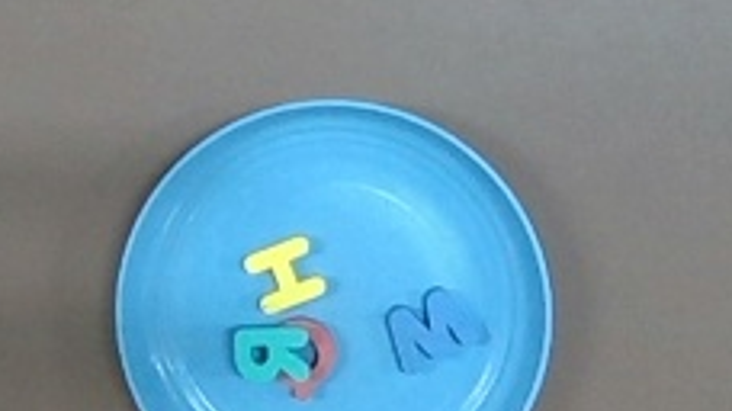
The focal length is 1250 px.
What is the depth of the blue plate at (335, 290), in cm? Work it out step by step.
Physical size ≈ 19.8 cm
Opposite edges: (117, 314), (550, 314)
Size in the image = 550 − 117 = 433 px
Distance from the camera = focal length × physical size / size in the image = 1250 × 19.8 / 433 = 57.2 cm
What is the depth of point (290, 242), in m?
0.58
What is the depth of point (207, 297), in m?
0.58
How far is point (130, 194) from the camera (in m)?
0.59
